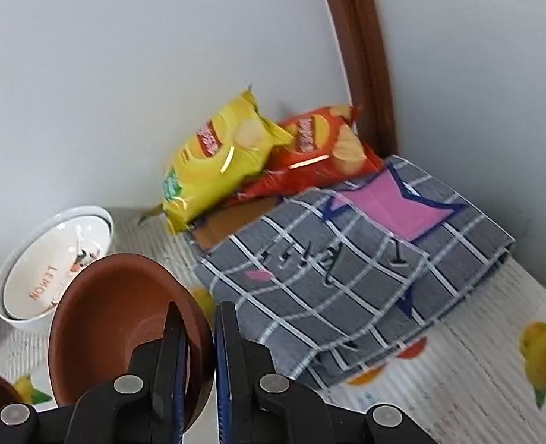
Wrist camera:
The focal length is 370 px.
I'd like to know how much farther point (390, 224) is than point (119, 312) from where the camera is.

222 millimeters

the depth at point (330, 123)?

429 millimeters

Work out how far point (309, 285) is from the camera's viewpoint.

331 millimeters

